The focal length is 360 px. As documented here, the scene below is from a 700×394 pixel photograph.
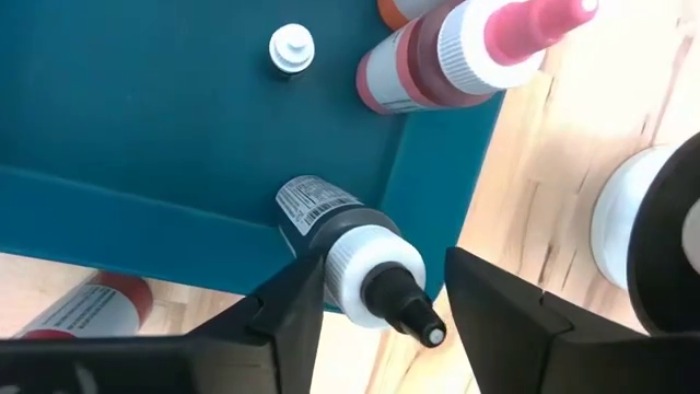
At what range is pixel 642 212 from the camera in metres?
0.212

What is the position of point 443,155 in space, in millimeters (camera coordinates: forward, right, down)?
(158, 41, -19)

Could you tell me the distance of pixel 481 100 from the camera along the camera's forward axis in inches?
4.49

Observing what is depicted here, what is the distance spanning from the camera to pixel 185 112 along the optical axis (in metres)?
0.172

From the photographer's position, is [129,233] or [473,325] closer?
[473,325]

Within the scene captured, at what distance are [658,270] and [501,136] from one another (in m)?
0.111

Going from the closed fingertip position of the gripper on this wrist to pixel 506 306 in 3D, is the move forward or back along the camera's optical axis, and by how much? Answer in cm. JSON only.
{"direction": "back", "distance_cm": 3.8}

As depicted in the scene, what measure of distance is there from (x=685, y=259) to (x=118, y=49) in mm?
292

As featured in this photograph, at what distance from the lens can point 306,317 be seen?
0.264ft

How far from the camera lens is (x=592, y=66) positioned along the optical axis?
22.2 centimetres

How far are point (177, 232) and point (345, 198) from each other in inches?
2.98

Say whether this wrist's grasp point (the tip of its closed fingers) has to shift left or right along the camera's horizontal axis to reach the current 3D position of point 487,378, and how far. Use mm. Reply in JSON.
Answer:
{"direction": "right", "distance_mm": 21}

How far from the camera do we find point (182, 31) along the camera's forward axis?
16.5 cm

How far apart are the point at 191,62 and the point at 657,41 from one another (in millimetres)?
287

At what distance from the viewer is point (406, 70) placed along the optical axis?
0.410 ft

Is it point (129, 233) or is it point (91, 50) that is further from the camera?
point (91, 50)

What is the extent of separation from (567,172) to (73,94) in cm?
27.8

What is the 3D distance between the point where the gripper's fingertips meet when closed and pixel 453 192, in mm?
54

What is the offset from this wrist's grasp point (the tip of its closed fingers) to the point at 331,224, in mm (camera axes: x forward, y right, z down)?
(5, -17, -10)

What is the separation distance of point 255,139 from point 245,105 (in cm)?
1.7

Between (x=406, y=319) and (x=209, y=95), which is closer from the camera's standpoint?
(x=406, y=319)

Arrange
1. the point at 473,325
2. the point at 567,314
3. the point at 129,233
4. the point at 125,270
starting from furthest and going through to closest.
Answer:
the point at 129,233
the point at 125,270
the point at 473,325
the point at 567,314

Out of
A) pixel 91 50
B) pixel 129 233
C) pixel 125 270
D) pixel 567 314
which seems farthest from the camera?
pixel 91 50

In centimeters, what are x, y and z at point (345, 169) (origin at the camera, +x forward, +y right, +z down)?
(19.5, -0.3, -1.6)

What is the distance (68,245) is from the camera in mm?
116

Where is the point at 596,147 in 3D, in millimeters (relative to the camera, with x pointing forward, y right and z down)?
(233, 162, -34)

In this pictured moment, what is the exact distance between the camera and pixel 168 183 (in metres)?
0.176
